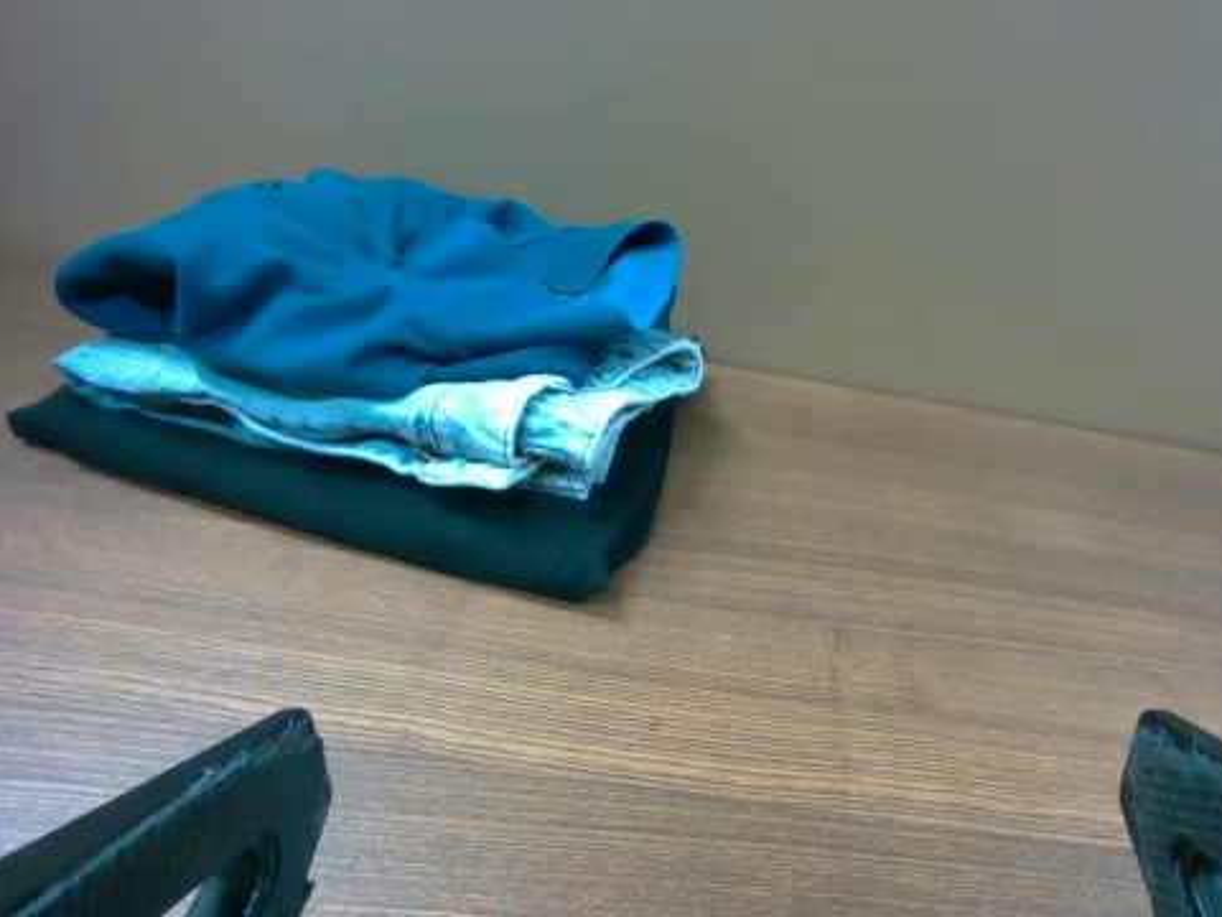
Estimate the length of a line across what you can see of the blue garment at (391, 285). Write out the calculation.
Real size ≈ 28.0 cm
Edge pixels: (57, 275), (670, 295)
Apparent size = √((670 − 57)² + (295 − 275)²) = 613 px
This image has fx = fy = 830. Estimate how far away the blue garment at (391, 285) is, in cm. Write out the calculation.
Distance from the camera = focal length × real size ÷ apparent size = 830 × 28.0 ÷ 613 = 37.9 cm
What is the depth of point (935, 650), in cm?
38.9
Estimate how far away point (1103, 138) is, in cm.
53.8
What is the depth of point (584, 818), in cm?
28.0
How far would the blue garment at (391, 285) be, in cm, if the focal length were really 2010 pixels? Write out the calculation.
Distance from the camera = focal length × real size ÷ apparent size = 2010 × 28.0 ÷ 613 = 91.8 cm
